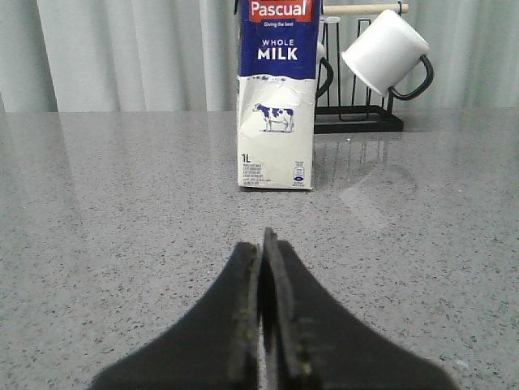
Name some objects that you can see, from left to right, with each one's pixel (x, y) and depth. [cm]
milk carton: [277, 39]; 34.9 cm
black dish rack: [336, 111]; 70.8 cm
white mug: [389, 47]; 52.9 cm

